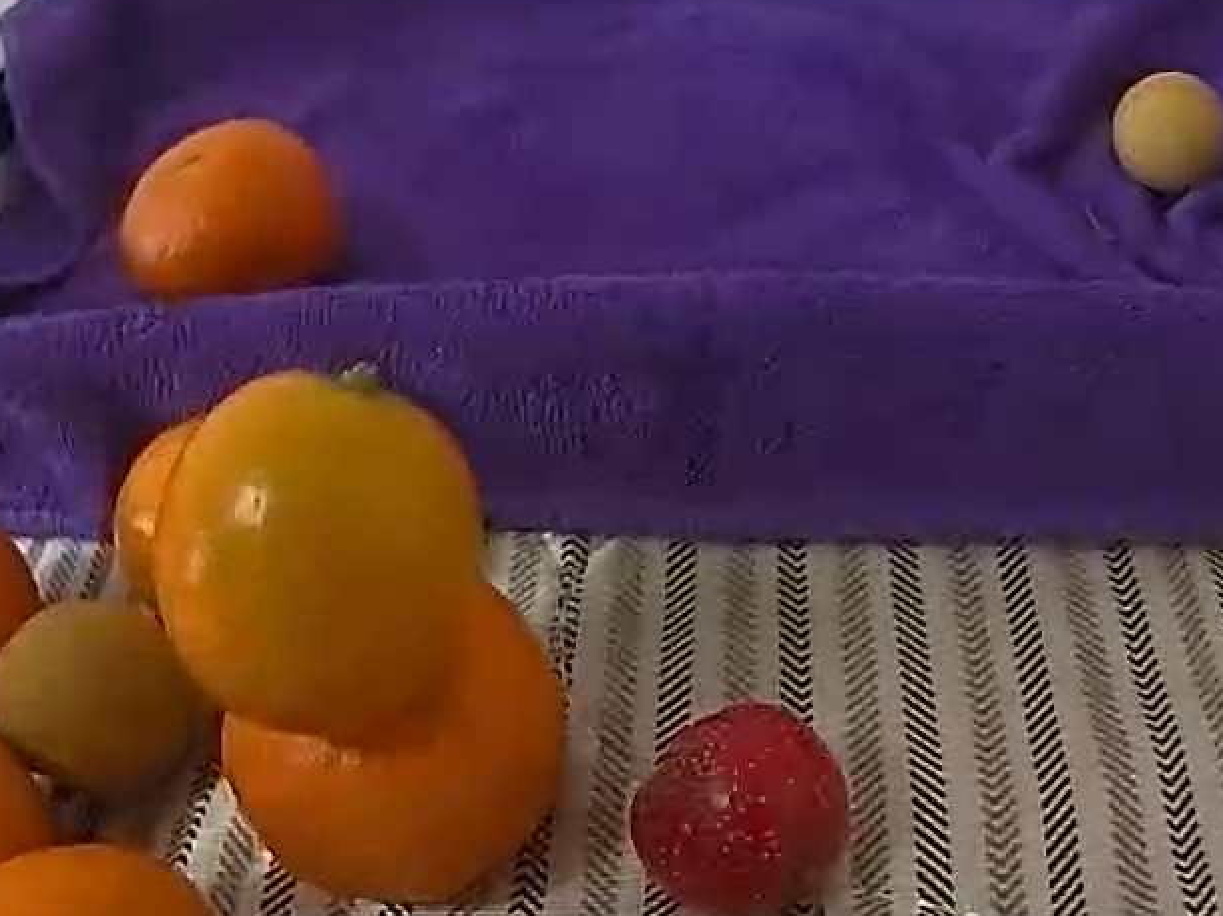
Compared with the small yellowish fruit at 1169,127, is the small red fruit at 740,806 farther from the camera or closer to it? Closer.
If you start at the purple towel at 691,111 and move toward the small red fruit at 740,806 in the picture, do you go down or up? Down.
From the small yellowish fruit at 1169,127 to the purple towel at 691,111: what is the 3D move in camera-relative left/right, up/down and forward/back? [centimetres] Left by 8.9 cm; up by 1.8 cm; forward by 5.0 cm.
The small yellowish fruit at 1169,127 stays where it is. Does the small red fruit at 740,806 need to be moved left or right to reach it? Right.
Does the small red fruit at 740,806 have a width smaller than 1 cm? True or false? False.
